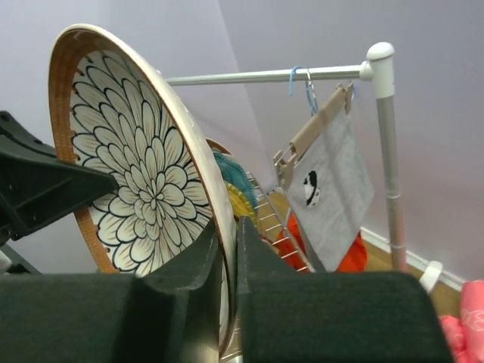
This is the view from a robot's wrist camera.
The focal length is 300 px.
Sweeping right in the camera image, does the gripper travel toward or away from the clothes rail at 375,71? Format: JSON
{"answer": "toward"}
To approach the floral plate at 122,124, should a gripper at the image's centre head right or left in the picture? Format: JSON
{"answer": "left"}
